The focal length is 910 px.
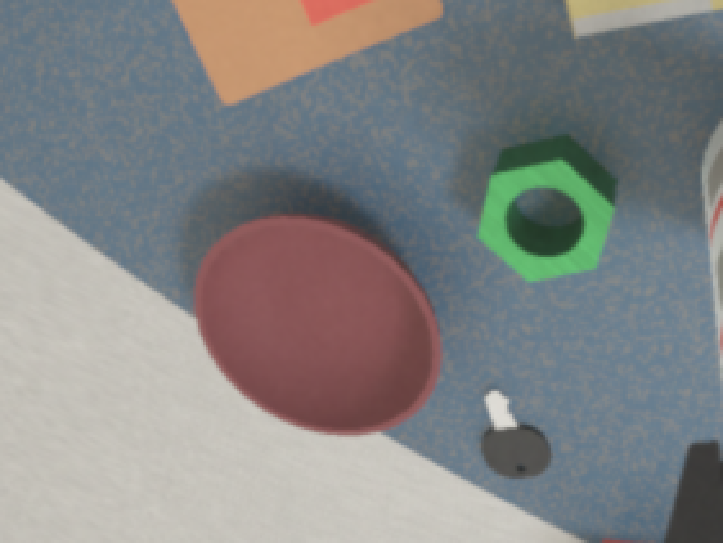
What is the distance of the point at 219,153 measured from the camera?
320mm

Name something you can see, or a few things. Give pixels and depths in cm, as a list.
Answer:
- nut [541, 240]: 28.9 cm
- bowl [317, 325]: 34.1 cm
- key [513, 441]: 34.6 cm

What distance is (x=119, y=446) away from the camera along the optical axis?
42.2cm

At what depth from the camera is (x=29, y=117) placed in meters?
0.339

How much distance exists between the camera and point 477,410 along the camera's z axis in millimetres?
347
